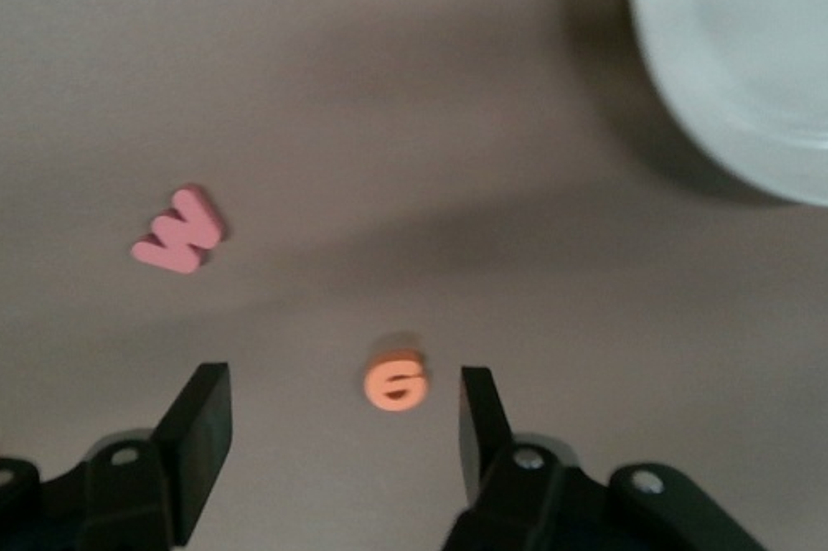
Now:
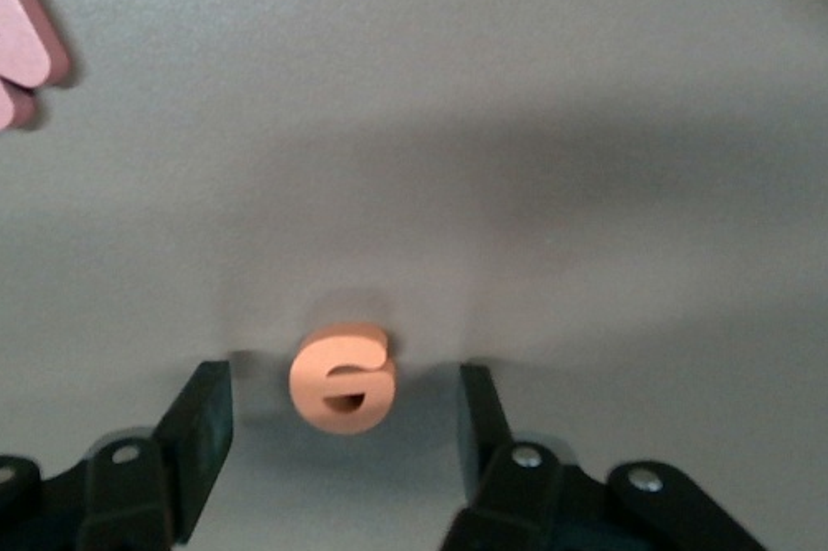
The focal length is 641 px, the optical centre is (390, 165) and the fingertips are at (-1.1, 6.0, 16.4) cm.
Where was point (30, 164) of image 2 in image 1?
[205, 286]
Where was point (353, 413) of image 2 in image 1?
[403, 400]
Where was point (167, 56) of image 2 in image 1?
[283, 222]
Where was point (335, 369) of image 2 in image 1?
[390, 377]
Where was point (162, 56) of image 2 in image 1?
[280, 222]
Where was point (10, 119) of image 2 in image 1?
[196, 266]
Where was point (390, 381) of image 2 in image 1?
[423, 381]
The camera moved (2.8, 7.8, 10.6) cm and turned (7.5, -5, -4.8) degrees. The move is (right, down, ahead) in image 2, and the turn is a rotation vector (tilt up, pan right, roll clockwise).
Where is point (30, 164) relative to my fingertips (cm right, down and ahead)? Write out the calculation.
Same point in image 1: (205, 286)
Lens distortion: small
With the camera's turn undone = (205, 286) rotated by (-7.5, 5, 4.8) degrees = (246, 358)
Parallax in x = 246 − 30 = 216 px
Pixels from centre = 246 − 390 = -144 px
Depth = (focal length × move right − pixels from centre × move ahead) / parallax = (641 × 2.8 − (-144) × 10.6) / 216 = (1794.8 − (-1526.4)) / 216 = 3321.2 / 216 = 15.4 cm
Right of the camera = (x − centre x) × depth / focal length = (30 − 390) × 15.4 / 641 = -8.6 cm
Down from the camera = (y − centre y) × depth / focal length = (164 − 165) × 15.4 / 641 = 0.0 cm
Offset = (right, down, depth) − fingertips = (-8.6, 0.0, 15.4) − (-1.1, 6.0, 16.4) = (-7.5, -6.0, -1.0) cm
Between the fingers? no
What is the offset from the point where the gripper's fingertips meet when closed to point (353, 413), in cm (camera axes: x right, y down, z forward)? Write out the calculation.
Same point in image 1: (403, 400)
Lens distortion: small
With the camera's turn undone = (403, 400) rotated by (-7.5, 5, 4.8) degrees = (437, 505)
Parallax in y = 505 − 413 = 92 px
Pixels from centre = 505 − 165 = 340 px
Depth = (focal length × move down − pixels from centre × move ahead) / parallax = (641 × 7.8 − 340 × 10.6) / 92 = (4999.8 − 3604) / 92 = 1395.8 / 92 = 15.2 cm
Right of the camera = (x − centre x) × depth / focal length = (353 − 390) × 15.2 / 641 = -0.9 cm
Down from the camera = (y − centre y) × depth / focal length = (413 − 165) × 15.2 / 641 = 5.9 cm
Offset = (right, down, depth) − fingertips = (-0.9, 5.9, 15.2) − (-1.1, 6.0, 16.4) = (0.2, -0.1, -1.2) cm
Between the fingers? yes
